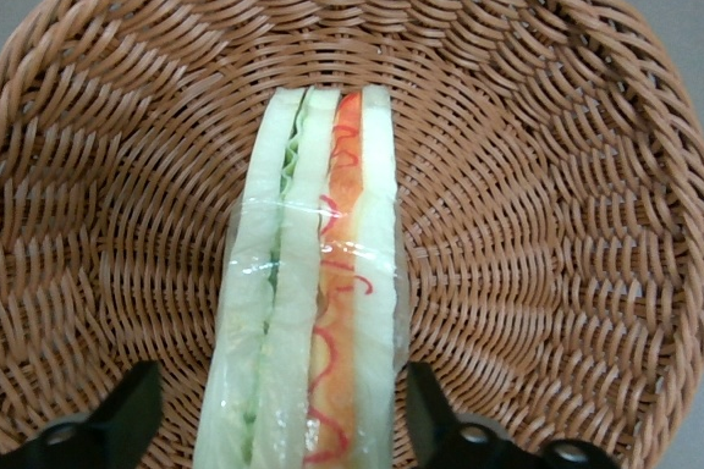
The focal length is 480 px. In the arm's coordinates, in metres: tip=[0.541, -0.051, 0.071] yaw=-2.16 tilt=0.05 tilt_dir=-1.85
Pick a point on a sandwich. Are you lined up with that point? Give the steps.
Sandwich: at (313, 315)
Spot straight below the gripper: (287, 375)
Offset right in the picture ≈ 0.009 m
Offset up in the picture ≈ 0.032 m
Picture right, in the arm's axes = (cos(yaw), sin(yaw)) = (cos(-2.16), sin(-2.16)) = (-0.556, -0.831)
Picture up, in the arm's axes = (-sin(yaw), cos(yaw)) = (0.831, -0.556)
Move = offset right · picture right + offset up · picture up = 0.009 · (-0.556, -0.831) + 0.032 · (0.831, -0.556) = (0.022, -0.025) m
New position = tip + move = (0.541, -0.051) + (0.022, -0.025) = (0.563, -0.076) m
Length of the move = √(0.022² + (-0.025)²) = 0.033 m
Lined up (within 0.02 m)? 0.033 ≥ 0.02, so no
